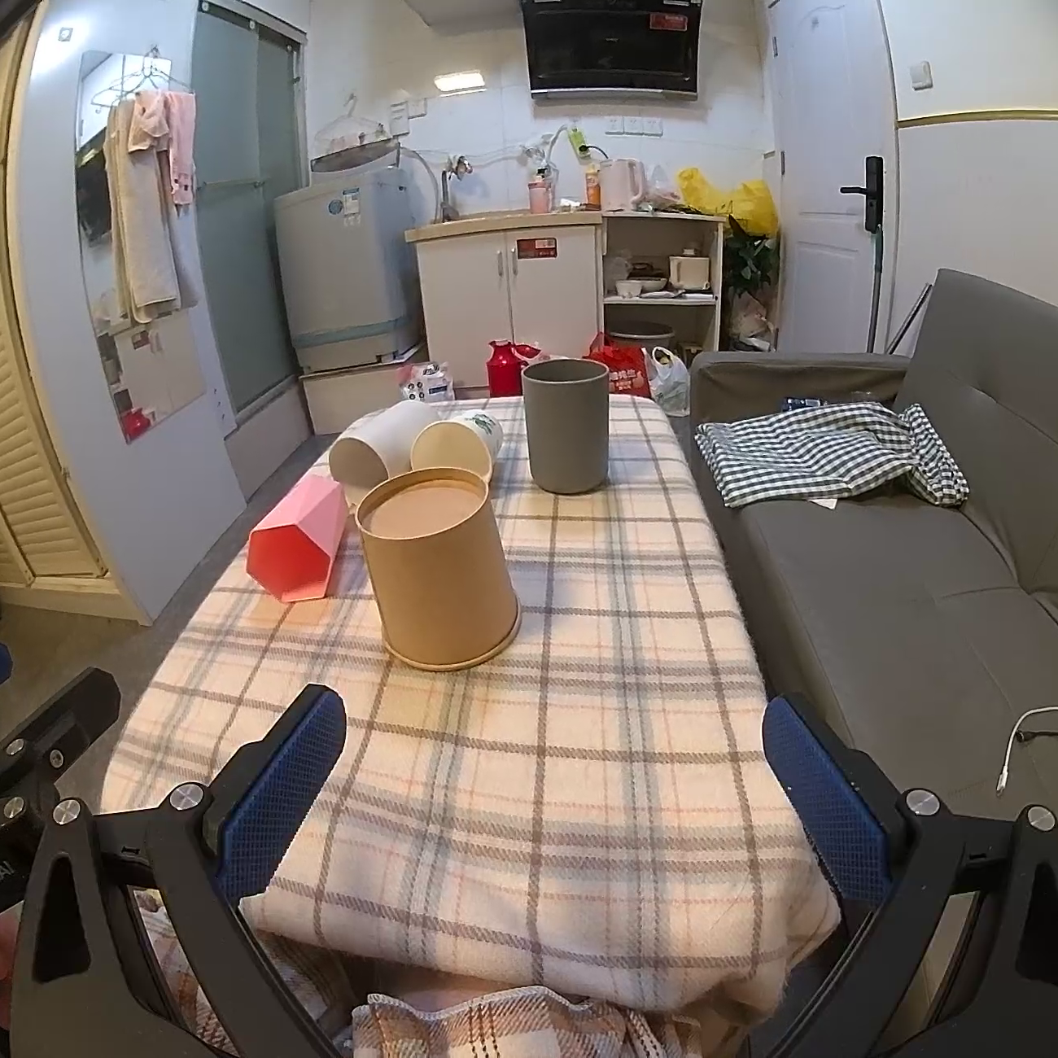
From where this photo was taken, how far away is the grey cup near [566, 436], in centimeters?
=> 39.3 centimeters
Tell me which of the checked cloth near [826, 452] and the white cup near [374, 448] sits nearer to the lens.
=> the white cup
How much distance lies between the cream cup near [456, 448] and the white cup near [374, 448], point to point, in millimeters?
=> 69 millimeters
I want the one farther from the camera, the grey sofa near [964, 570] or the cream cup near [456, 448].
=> the grey sofa
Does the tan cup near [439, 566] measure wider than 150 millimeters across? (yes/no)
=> no
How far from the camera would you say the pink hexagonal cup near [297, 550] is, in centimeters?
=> 30.6 centimeters
